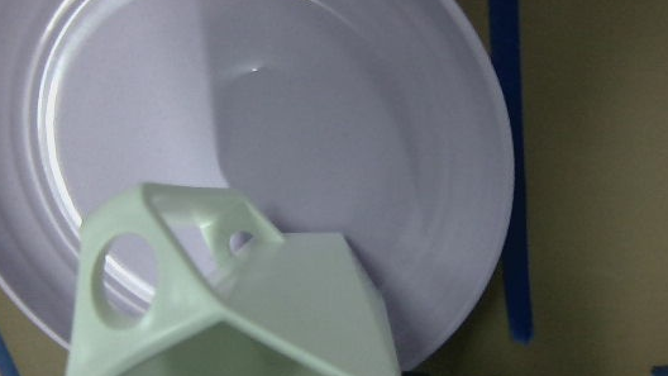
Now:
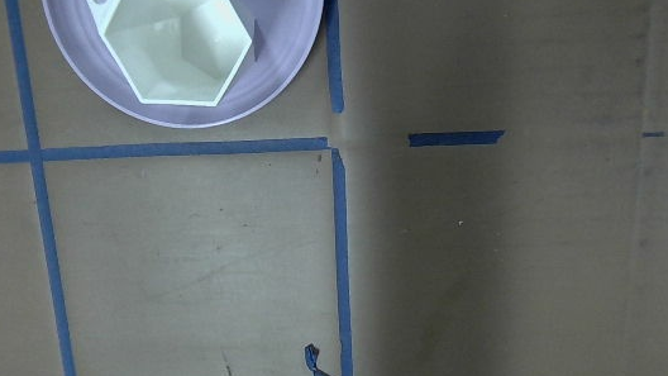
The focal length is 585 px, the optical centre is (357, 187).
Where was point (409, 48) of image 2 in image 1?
[663, 236]
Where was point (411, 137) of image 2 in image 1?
[657, 370]
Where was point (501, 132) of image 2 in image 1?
out of view
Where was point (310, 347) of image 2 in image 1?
out of view
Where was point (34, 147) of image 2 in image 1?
out of view
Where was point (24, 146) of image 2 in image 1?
out of view
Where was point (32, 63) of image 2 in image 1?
out of view
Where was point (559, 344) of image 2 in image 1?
out of view
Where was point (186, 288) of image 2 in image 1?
out of view
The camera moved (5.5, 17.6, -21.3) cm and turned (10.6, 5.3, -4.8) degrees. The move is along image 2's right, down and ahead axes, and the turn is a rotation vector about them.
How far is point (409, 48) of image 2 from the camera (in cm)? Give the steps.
In image 1: (663, 236)
Lens distortion: small
With the camera's turn undone = (663, 236) rotated by (-10.6, -5.3, 4.8) degrees = (597, 367)
Disparity in y = 367 - 48 = 319 px
Pixels from centre = 367 - 187 = 180 px
Depth = (focal length × move down - pixels from centre × move ahead) / disparity = (585 × 17.6 - 180 × (-21.3)) / 319 = (10296 - (-3834)) / 319 = 14130 / 319 = 44.3 cm
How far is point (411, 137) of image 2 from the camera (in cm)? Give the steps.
In image 1: (657, 370)
Lens distortion: small
With the camera's turn undone = (657, 370) rotated by (-10.6, -5.3, 4.8) degrees = (591, 511)
Disparity in y = 511 - 137 = 374 px
Pixels from centre = 511 - 187 = 324 px
Depth = (focal length × move down - pixels from centre × move ahead) / disparity = (585 × 17.6 - 324 × (-21.3)) / 374 = (10296 - (-6901.2)) / 374 = 17197.2 / 374 = 46.0 cm
